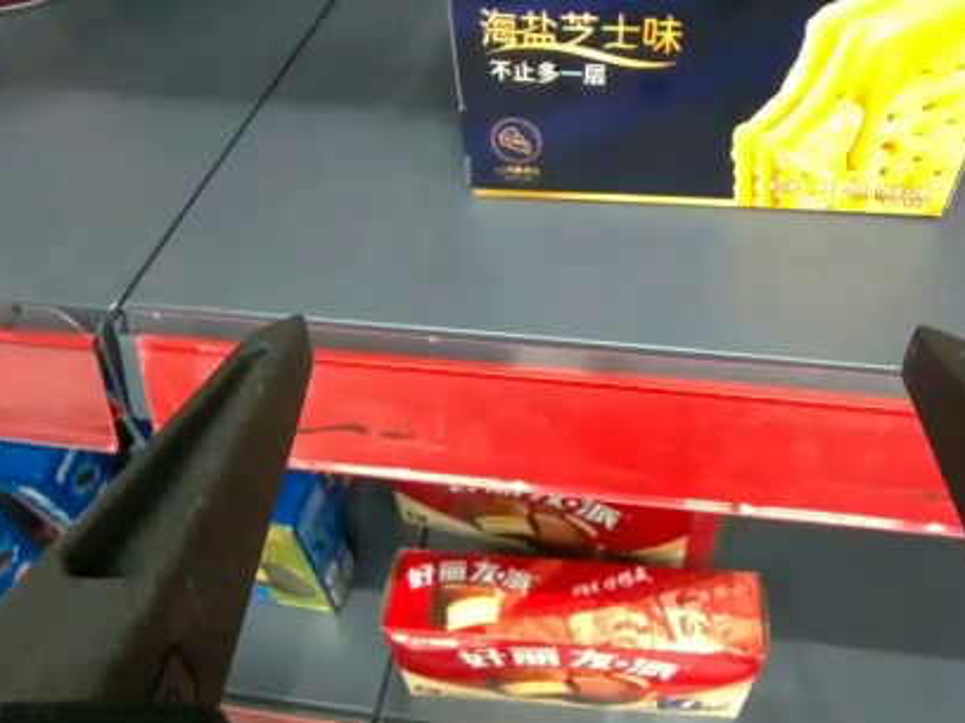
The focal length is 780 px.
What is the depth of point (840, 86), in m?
0.23
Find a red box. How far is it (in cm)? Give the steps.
Pixel: (574, 631)
Opposite edges: (382, 618), (763, 646)
Size in pixels = sqrt((763 - 382)^2 + (646 - 618)^2) = 382 px
Actual size: about 24.6 cm
Depth = focal length * actual size / size in pixels = 780 * 24.6 / 382 = 50.2 cm
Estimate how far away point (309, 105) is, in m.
0.30
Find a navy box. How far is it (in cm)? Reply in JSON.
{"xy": [738, 62], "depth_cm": 22.7}
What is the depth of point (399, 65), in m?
0.32
